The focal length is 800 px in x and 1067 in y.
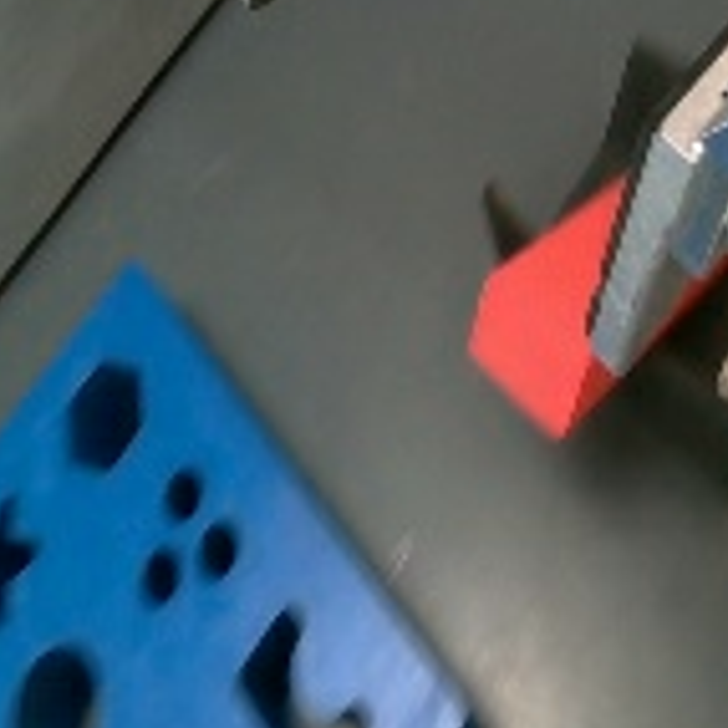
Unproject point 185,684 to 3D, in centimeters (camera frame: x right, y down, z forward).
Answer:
(-7.0, 9.4, 32.2)

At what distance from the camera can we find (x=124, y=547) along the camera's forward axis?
34.9 cm

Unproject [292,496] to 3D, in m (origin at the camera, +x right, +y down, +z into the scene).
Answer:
(-0.029, 0.040, 0.332)

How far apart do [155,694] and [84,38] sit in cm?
29.9

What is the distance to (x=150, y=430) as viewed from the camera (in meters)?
0.36

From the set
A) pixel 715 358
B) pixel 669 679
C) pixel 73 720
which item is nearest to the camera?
pixel 669 679

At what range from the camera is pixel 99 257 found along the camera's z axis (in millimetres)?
469

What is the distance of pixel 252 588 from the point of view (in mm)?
325

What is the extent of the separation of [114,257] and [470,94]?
8.53 inches

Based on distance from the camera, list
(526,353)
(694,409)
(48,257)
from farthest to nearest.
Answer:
(48,257), (694,409), (526,353)

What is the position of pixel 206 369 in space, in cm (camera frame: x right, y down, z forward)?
(-7.1, 0.1, 36.3)

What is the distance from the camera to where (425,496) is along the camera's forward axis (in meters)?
0.37

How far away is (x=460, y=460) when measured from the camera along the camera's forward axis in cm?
36.7

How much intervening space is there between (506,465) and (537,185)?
0.11m

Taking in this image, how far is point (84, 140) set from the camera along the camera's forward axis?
0.48m

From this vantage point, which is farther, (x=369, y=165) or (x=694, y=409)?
(x=369, y=165)

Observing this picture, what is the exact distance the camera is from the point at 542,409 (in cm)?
26.1

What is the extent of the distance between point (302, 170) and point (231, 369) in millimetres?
93

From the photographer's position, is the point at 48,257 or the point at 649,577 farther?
the point at 48,257

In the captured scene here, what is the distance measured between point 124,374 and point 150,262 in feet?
0.27

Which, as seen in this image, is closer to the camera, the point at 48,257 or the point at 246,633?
the point at 246,633

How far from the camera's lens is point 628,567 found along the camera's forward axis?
1.090ft

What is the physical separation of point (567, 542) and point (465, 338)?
0.283ft
